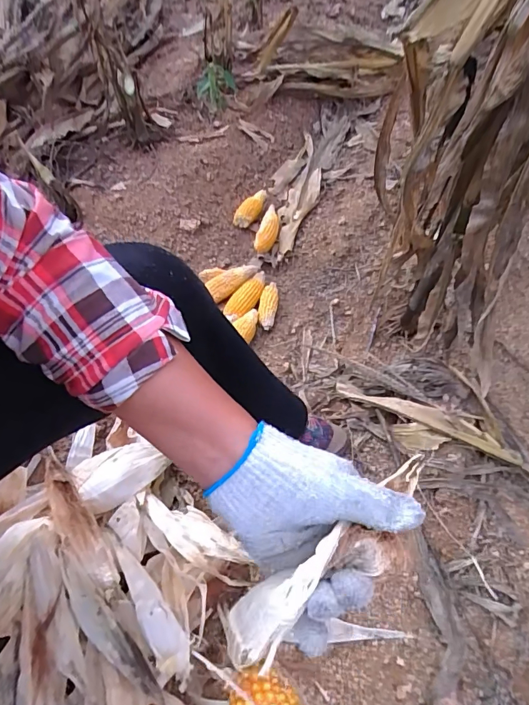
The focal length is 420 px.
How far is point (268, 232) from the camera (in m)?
1.024
